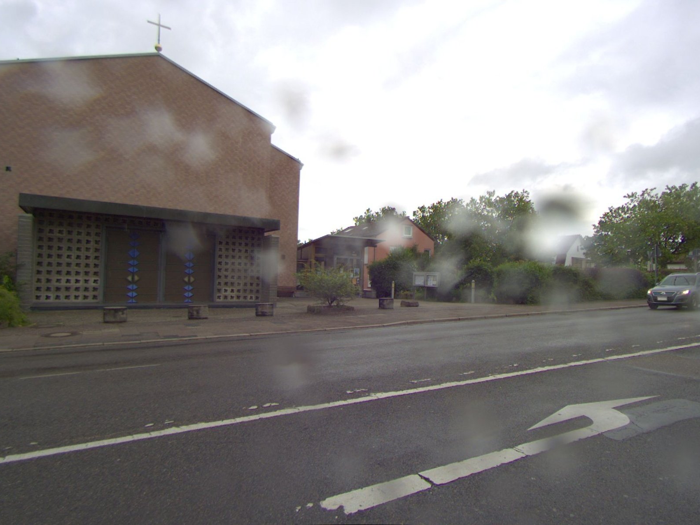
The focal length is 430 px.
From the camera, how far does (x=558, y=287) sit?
73.1 ft

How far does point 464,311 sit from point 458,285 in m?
8.66

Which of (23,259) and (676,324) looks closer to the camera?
(676,324)

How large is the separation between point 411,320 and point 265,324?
4521 millimetres

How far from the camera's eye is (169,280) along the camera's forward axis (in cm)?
1900

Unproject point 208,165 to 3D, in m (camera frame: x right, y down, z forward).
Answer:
(-7.58, -5.00, 23.38)

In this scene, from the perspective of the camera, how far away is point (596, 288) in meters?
24.3

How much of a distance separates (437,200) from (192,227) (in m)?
63.0

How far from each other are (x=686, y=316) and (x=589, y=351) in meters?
8.93

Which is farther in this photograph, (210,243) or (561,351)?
(210,243)

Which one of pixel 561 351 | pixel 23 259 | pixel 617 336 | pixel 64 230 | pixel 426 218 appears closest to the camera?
pixel 561 351

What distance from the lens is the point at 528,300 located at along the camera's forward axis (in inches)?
827

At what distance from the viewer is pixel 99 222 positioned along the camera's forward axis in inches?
691

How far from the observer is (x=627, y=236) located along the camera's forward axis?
161 feet

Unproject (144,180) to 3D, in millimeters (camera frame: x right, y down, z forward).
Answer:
(-10205, -3912, 21774)

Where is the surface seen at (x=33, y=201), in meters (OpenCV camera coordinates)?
(-11.14, -2.05, 15.54)

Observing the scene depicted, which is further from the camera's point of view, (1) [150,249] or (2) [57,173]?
(2) [57,173]

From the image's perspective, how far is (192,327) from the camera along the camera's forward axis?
11549 mm

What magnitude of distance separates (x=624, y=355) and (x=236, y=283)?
16592 millimetres

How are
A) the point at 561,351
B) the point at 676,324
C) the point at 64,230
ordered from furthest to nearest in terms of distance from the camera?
the point at 64,230
the point at 676,324
the point at 561,351

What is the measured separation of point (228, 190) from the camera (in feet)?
78.4

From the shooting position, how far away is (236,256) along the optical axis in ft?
67.1

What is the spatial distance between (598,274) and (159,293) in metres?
23.6
